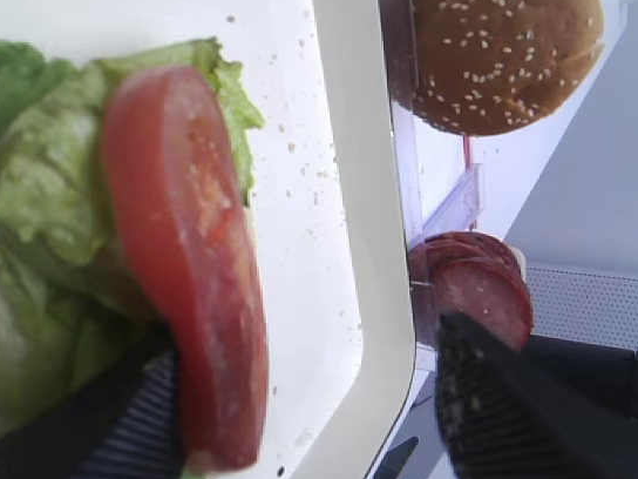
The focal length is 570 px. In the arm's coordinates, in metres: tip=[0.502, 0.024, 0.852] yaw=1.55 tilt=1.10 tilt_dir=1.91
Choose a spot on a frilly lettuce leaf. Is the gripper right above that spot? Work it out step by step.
Frilly lettuce leaf: pixel (46, 177)
Spot straight below the gripper: (108, 323)
Gap right in the picture ≈ -0.039 m
Gap up in the picture ≈ 0.037 m
Picture right, in the arm's axes = (cos(yaw), sin(yaw)) = (cos(1.55), sin(1.55)) = (0.021, 1.000)
Picture up, in the arm's axes = (-sin(yaw), cos(yaw)) = (-1.000, 0.021)
Move = gap right * picture right + gap up * picture up = -0.039 * (0.021, 1.000) + 0.037 * (-1.000, 0.021) = (-0.038, -0.038) m
Target = tip + move = (0.502, 0.024) + (-0.038, -0.038) = (0.464, -0.014) m
Distance to move = sqrt((-0.038)^2 + (-0.038)^2) = 0.054 m
Lined up (within 0.02 m)? 0.054 >= 0.02, so no
